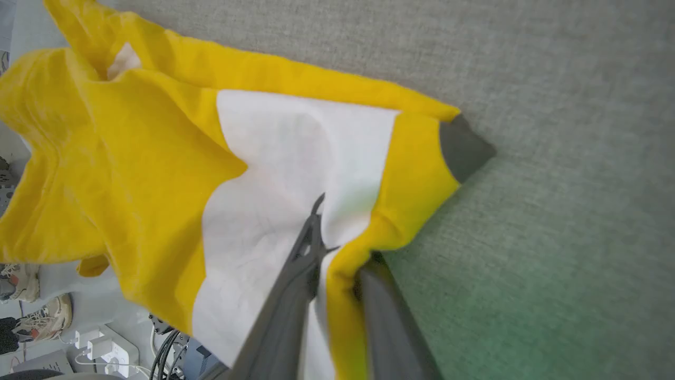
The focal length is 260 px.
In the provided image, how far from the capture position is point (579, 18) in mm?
65

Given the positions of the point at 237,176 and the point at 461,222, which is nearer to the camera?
the point at 461,222

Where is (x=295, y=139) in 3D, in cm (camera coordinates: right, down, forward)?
(-1.4, -1.7, 8.9)

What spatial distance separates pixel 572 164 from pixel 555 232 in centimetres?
1.9

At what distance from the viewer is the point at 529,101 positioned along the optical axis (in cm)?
7.1

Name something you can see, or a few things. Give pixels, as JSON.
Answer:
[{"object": "white power strip", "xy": [100, 348]}]

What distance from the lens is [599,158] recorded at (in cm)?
6.6

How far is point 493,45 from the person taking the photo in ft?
0.24

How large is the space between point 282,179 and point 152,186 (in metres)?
0.06

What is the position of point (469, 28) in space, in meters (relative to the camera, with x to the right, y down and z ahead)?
(0.040, -0.048, 0.076)

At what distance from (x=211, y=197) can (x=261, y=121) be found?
0.04 metres

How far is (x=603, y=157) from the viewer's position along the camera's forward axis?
0.216 ft

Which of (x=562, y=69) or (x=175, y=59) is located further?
(x=175, y=59)

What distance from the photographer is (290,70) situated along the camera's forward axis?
95 millimetres

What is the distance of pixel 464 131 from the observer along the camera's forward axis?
2.92 inches

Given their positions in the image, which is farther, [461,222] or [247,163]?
[247,163]

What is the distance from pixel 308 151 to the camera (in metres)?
0.09
